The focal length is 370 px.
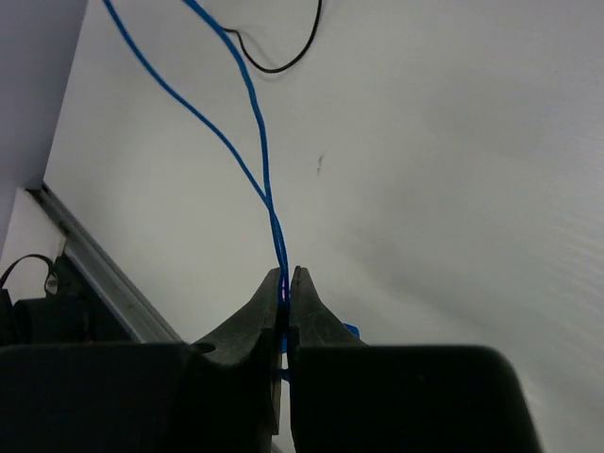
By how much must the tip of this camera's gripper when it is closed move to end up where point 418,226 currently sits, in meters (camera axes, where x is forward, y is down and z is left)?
(0.062, -0.020, -0.070)

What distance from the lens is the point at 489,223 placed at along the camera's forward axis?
0.189m

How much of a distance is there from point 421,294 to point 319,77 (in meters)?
0.159

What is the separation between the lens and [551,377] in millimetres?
171

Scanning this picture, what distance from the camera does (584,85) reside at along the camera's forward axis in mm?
169

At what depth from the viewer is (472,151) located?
19.6cm

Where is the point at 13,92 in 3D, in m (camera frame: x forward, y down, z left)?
(0.509, -0.190, 0.401)

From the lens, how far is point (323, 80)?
25.4 centimetres

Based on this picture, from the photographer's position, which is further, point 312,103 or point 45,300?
point 45,300

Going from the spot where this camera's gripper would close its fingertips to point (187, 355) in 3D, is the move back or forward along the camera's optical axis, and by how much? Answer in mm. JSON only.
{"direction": "back", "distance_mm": 115}

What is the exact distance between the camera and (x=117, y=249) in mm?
398

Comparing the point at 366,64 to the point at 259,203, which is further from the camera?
the point at 259,203

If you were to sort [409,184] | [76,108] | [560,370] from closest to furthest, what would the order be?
[560,370] < [409,184] < [76,108]

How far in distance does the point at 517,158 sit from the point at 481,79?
0.047 m

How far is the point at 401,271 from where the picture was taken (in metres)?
0.216

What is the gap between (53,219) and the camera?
0.494 meters

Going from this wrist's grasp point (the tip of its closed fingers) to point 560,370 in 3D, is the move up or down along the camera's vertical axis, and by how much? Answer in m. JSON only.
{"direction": "down", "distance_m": 0.046}

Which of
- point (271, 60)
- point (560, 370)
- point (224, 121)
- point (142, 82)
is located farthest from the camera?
point (142, 82)

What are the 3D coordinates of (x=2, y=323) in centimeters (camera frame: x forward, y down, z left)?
(32.5, 8.3, 26.6)

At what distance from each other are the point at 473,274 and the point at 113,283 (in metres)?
0.358

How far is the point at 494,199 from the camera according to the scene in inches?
7.43

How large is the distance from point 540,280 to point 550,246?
1.7cm

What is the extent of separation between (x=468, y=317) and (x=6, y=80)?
2.057 ft

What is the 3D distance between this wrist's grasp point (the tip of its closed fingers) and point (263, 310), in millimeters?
49

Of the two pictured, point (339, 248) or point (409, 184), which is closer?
point (409, 184)

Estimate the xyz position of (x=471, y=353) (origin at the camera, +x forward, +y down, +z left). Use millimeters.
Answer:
(33, 11, -15)
